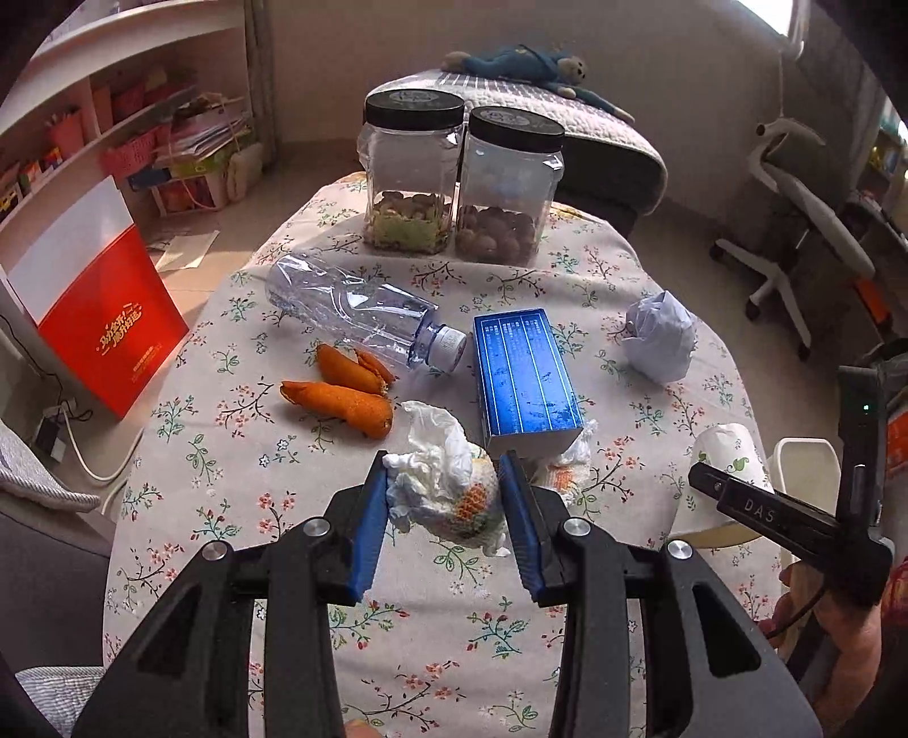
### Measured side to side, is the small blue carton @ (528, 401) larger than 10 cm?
No

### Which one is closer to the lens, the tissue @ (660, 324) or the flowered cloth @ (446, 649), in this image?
Should be the flowered cloth.

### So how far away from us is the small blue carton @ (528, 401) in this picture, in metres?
It's roughly 0.21 m from the lens.

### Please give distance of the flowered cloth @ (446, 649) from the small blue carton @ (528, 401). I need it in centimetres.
Around 17 cm, point to point.

